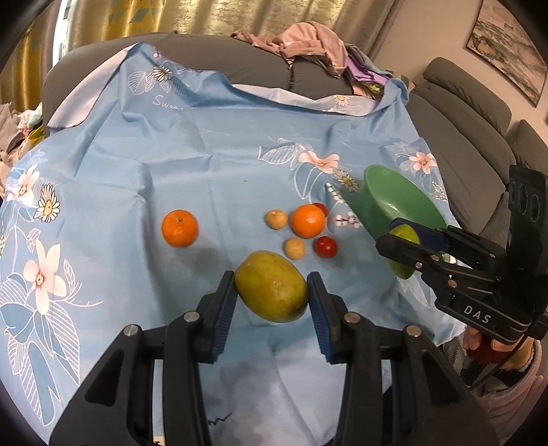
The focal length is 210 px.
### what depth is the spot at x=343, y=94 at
It's 65.0 centimeters away.

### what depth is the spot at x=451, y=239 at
It's 13.8 centimeters away.

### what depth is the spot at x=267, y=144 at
It's 40.8 centimeters away.

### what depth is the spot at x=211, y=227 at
It's 25.2 centimeters away.

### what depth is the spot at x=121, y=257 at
It's 17.8 centimeters away.

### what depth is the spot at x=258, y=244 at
It's 25.7 centimeters away.

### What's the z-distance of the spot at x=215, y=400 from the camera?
Estimated at 11.3 centimeters.

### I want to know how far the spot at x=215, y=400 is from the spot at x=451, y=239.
It comes to 23.7 centimeters.

